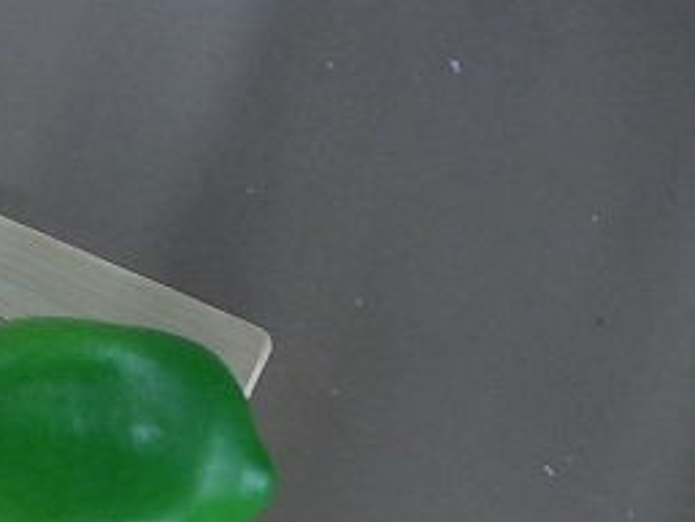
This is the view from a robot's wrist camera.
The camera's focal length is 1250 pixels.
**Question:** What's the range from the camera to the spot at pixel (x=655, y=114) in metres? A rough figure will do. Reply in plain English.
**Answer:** The distance from the camera to the spot at pixel (x=655, y=114) is 0.29 m.

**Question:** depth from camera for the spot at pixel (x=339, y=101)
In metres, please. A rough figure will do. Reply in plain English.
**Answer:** The spot at pixel (x=339, y=101) has a depth from the camera of 0.29 m.

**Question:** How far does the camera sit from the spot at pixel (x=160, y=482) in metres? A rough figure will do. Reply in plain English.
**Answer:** The z-distance from the camera to the spot at pixel (x=160, y=482) is 0.21 m.

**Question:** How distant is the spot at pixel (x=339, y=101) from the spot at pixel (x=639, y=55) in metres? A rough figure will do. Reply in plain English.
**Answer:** Measured point to point, the spot at pixel (x=639, y=55) and the spot at pixel (x=339, y=101) are 0.07 m apart.

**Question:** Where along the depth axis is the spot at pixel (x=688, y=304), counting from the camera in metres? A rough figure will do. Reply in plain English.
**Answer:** The estimated depth of the spot at pixel (x=688, y=304) from the camera is 0.29 m.

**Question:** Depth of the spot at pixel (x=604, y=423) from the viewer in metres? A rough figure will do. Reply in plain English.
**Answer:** The estimated depth of the spot at pixel (x=604, y=423) from the camera is 0.28 m.

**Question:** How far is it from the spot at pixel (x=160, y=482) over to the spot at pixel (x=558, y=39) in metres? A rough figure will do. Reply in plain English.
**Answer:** A straight line from the spot at pixel (x=160, y=482) to the spot at pixel (x=558, y=39) would be 0.14 m long.

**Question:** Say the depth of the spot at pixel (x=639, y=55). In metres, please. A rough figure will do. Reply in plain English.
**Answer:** The distance from the camera to the spot at pixel (x=639, y=55) is 0.29 m.

